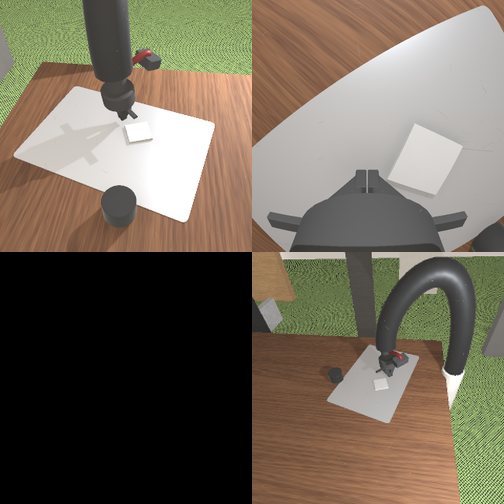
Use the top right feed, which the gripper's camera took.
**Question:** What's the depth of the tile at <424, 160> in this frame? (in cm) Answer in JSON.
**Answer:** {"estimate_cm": 13.7}

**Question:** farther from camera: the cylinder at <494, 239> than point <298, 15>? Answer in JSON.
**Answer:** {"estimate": true}

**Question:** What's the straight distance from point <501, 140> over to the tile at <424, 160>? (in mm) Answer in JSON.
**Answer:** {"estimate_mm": 99}

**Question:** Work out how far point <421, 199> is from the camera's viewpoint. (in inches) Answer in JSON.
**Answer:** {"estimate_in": 6.0}

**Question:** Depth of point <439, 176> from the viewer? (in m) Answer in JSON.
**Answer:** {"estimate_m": 0.141}

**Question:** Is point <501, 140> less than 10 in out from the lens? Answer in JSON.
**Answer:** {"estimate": true}

